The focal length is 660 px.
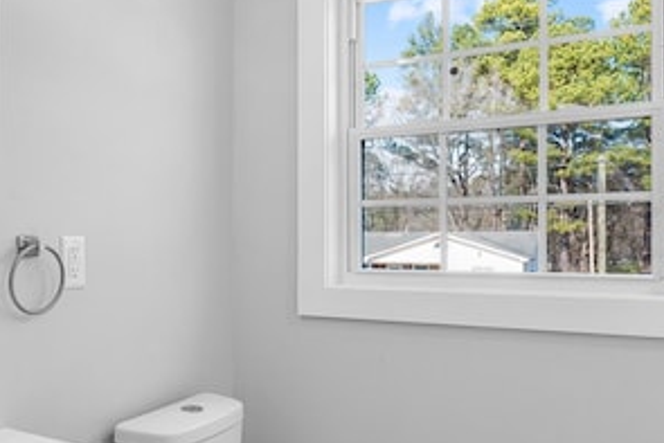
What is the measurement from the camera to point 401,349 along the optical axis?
200 cm

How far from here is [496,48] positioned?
80.9 inches

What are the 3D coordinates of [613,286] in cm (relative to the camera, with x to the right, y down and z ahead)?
(73, 18, 189)

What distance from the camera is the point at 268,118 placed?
7.24ft

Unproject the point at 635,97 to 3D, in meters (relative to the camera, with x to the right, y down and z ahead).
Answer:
(0.79, -0.32, 1.92)

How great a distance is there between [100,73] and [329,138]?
78 centimetres

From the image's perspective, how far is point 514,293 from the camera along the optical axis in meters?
1.91

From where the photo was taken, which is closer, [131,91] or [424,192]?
[131,91]

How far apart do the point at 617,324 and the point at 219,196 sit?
3.92 feet

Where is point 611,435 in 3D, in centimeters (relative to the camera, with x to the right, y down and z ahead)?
(69, 55, 180)

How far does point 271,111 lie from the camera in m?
2.20

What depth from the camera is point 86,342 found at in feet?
5.10

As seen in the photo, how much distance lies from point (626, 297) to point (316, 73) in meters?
1.08

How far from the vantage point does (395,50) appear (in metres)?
2.20

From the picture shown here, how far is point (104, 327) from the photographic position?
5.32 feet

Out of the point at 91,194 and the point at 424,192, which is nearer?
the point at 91,194

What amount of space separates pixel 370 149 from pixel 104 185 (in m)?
0.92

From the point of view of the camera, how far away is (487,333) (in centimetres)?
192

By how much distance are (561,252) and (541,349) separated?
283mm

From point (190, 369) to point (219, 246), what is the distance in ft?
1.37

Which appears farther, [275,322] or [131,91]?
[275,322]
